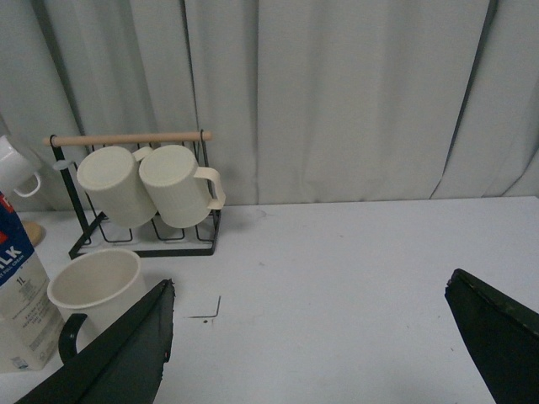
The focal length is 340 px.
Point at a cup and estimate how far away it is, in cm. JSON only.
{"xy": [173, 177], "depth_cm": 42.5}
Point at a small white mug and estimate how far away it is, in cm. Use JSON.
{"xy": [99, 285], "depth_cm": 39.9}
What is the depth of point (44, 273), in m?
0.355
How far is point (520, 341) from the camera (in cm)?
7.4
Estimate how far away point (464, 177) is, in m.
0.624
